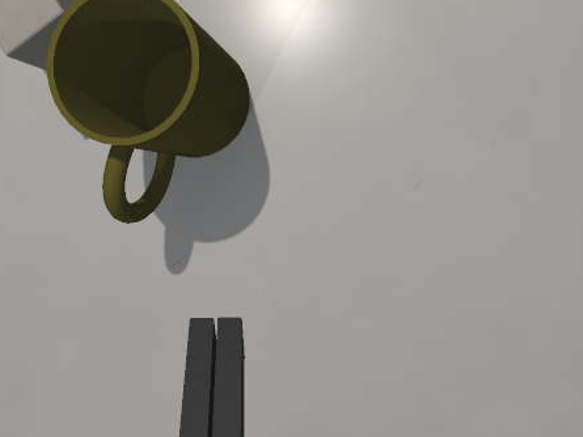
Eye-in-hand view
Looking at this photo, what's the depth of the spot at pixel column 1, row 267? 35.1 cm.
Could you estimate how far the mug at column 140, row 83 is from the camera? 32.2 cm.
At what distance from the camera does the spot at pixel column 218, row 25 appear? 32.6 cm.
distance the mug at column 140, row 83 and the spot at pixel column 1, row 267 14.7 cm.
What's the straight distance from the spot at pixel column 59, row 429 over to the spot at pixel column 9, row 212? 13.8 cm.
